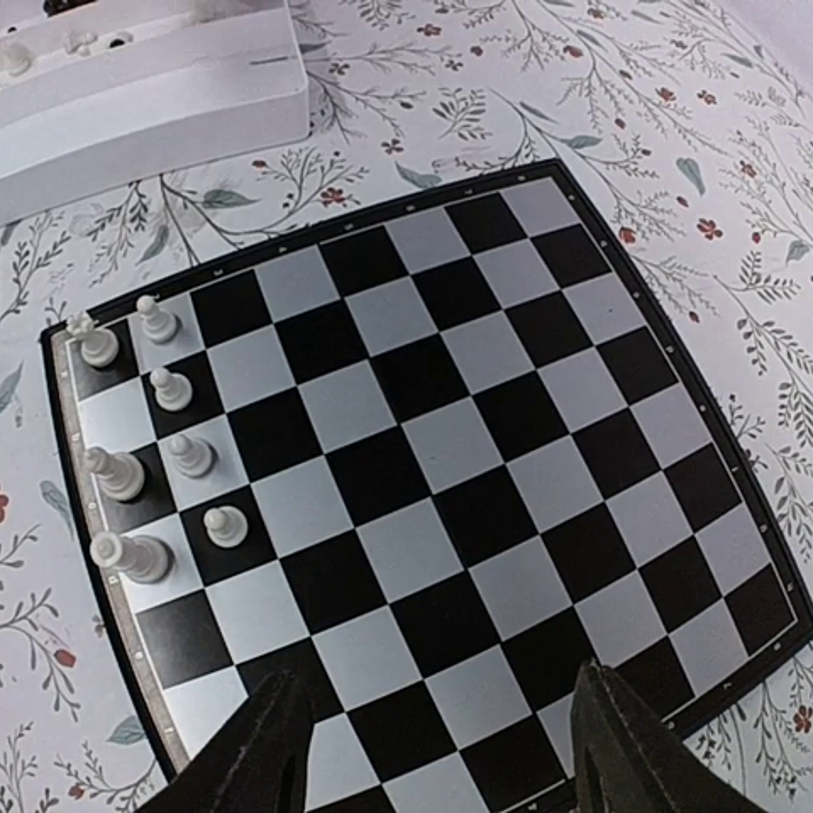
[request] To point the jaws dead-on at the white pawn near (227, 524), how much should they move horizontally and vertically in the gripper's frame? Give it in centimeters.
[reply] In the tool frame, pointing the fingers straight at the white pawn near (227, 524) calls for a shift of 7.8 cm to the left and 4.2 cm down.
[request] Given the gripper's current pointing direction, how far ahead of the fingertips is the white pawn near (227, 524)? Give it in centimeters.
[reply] About 10.4 cm.
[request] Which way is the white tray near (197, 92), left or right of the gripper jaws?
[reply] Left, no doubt.
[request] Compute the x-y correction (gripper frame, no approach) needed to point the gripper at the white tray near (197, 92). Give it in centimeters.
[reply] The in-plane displacement from the gripper axis to the white tray near (197, 92) amounts to 14.8 cm to the left and 13.4 cm up.
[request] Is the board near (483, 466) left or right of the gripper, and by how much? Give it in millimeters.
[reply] Roughly 20 mm to the right for the board near (483, 466).
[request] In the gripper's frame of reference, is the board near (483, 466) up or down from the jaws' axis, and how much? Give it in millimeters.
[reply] In the gripper's frame, the vertical correction needed to align with the board near (483, 466) is 33 mm down.
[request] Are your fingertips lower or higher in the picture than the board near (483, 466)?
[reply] In the picture, the fingertips appear lower than the board near (483, 466).
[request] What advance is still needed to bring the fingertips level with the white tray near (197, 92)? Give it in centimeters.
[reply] Approx. 30.2 cm.
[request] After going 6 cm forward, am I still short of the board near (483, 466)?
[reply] Yes
